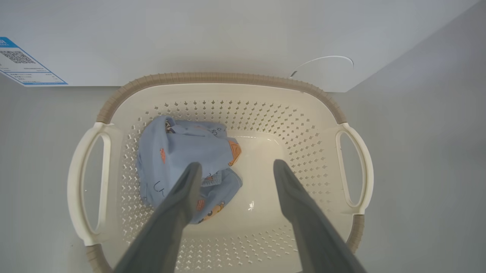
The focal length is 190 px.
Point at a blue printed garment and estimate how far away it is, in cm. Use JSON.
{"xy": [182, 151], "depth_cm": 22.5}
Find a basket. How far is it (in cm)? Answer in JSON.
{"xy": [228, 77], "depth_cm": 23.5}
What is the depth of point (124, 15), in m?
0.191
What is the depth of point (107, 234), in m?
0.193
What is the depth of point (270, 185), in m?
0.359
